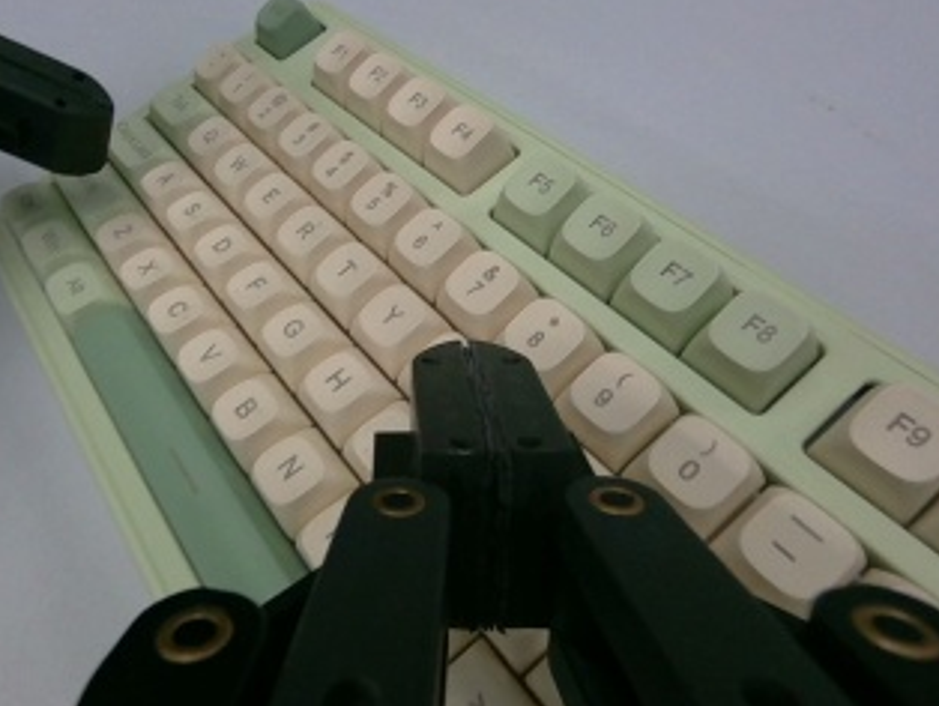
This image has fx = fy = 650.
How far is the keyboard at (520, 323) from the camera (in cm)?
16.2
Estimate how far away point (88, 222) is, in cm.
19.1
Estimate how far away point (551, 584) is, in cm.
7.3
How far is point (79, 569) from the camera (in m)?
0.162
